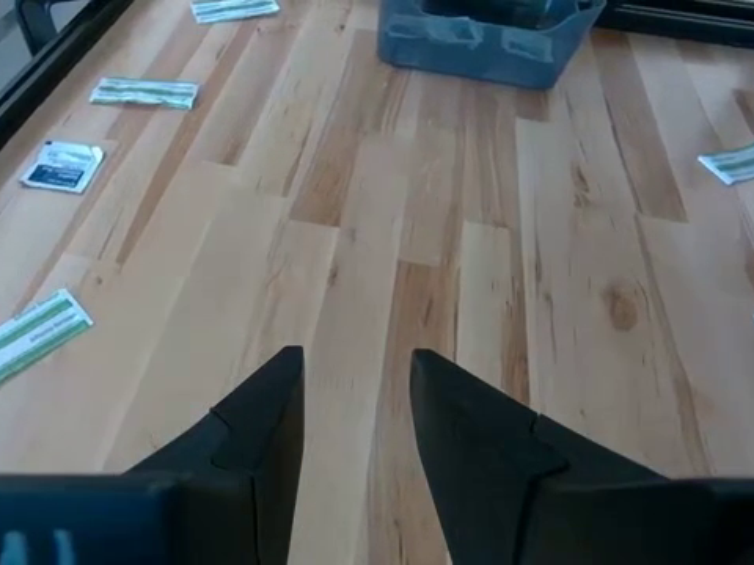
To be level with the green-striped strip at pixel (27,327), the gripper must still advance 18.7 centimeters.
The side offset from the fingertips to the green-striped strip at pixel (27,327) works out to 19.0 centimeters to the left.
